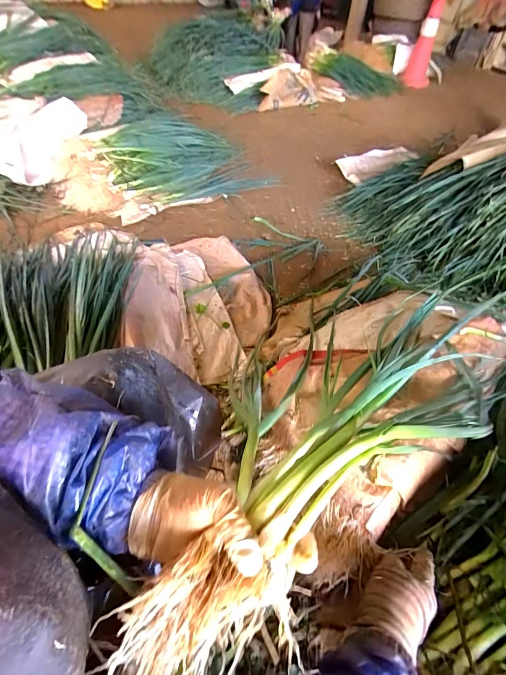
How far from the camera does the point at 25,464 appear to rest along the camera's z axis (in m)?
0.27

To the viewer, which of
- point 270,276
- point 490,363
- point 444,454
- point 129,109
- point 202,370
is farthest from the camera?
point 129,109

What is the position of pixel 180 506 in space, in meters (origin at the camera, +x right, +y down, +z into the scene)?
(-0.058, 0.134, 0.265)

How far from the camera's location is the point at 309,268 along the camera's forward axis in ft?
3.80

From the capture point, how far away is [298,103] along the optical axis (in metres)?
2.19

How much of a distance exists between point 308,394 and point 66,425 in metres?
0.39

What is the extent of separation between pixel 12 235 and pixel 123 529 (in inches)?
49.56

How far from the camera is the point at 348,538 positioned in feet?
1.41

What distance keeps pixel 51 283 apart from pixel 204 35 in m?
2.06

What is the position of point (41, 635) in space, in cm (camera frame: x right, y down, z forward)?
(-12.1, 17.0, 19.1)

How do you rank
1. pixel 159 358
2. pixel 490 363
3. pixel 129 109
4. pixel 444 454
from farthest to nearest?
pixel 129 109, pixel 490 363, pixel 444 454, pixel 159 358

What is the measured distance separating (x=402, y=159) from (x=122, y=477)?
161.1cm

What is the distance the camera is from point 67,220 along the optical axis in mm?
1257

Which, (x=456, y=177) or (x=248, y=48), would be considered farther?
(x=248, y=48)

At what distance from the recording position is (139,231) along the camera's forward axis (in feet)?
4.06

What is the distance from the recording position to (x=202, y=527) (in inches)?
10.24

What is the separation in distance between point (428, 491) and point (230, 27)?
104.97 inches

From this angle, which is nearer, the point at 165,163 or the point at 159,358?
the point at 159,358

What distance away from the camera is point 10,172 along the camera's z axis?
1.32 meters

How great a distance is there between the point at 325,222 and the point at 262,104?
109.6 centimetres

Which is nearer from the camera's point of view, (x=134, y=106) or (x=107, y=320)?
(x=107, y=320)

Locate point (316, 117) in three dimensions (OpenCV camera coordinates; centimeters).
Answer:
(38.8, -133.2, 203.2)

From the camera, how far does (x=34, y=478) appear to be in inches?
10.67
